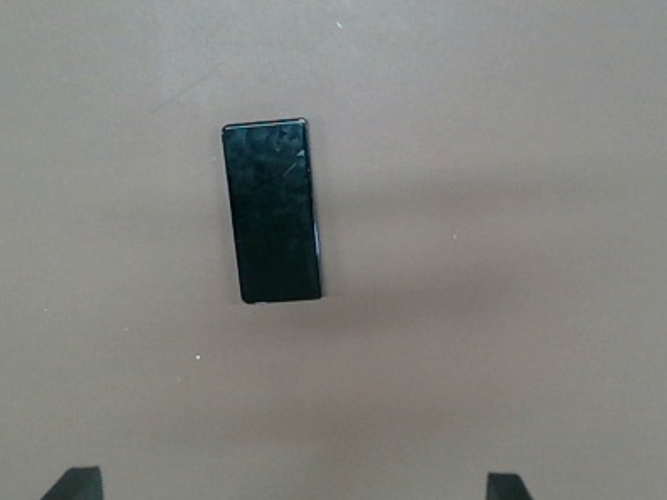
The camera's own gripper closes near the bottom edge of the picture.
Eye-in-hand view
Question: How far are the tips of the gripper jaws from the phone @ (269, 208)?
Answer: Approximately 41.2 centimeters

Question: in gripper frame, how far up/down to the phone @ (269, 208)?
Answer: 4.9 centimeters up

